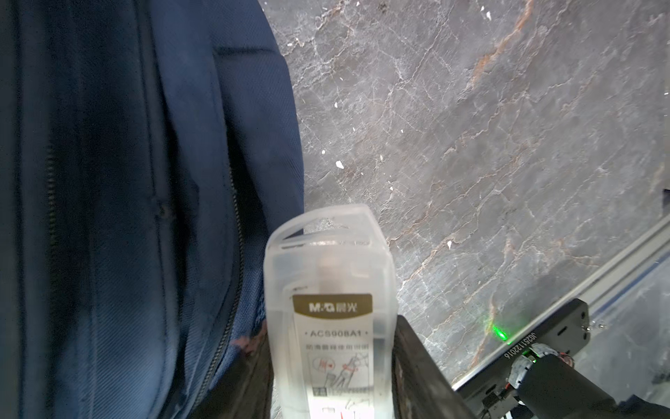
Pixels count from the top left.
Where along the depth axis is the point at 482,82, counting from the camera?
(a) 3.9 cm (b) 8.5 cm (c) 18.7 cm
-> c
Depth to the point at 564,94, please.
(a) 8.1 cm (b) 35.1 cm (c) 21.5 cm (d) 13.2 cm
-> c
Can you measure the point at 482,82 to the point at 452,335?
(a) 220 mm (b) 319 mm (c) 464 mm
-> a
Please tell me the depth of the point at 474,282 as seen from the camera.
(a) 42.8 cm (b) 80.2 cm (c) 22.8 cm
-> c
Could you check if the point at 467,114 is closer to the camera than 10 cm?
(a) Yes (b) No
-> b
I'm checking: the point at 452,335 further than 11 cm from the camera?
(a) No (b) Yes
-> b
